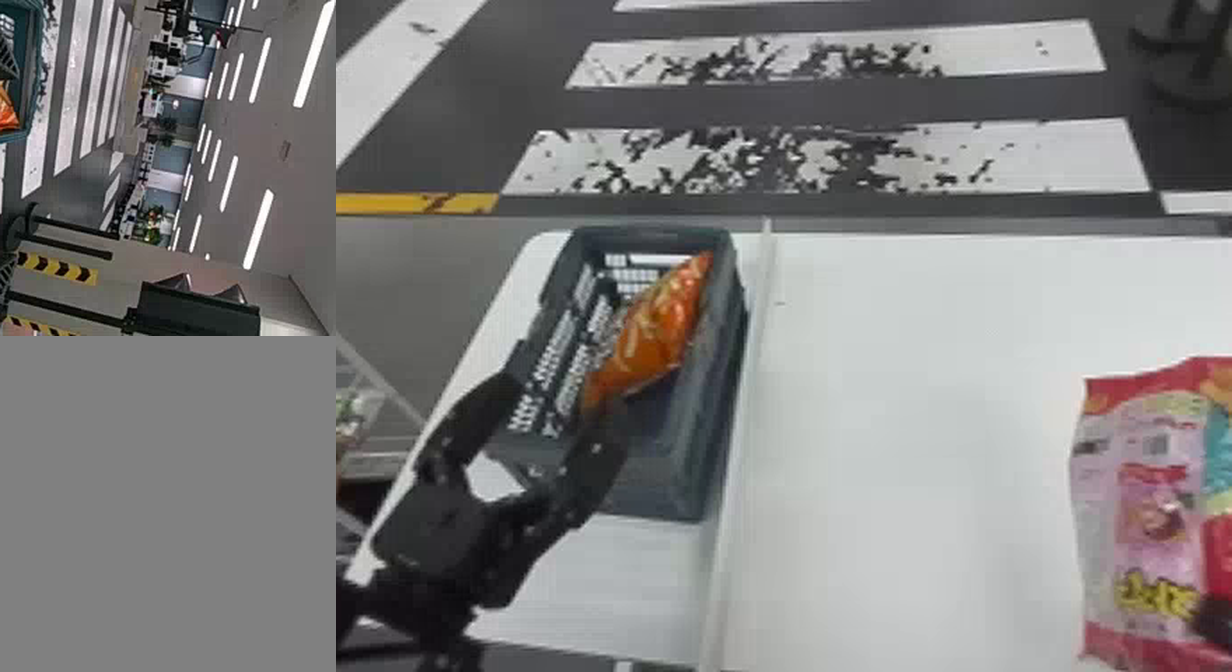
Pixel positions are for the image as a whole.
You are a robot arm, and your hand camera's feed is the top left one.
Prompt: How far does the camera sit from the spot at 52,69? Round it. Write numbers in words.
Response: Two hundred sixty-one centimetres

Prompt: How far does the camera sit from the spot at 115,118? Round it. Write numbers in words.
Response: Six hundred twenty centimetres

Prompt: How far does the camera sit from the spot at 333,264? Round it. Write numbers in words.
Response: Two hundred sixty-nine centimetres

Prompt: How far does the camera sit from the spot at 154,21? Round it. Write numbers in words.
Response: Six hundred twenty-six centimetres

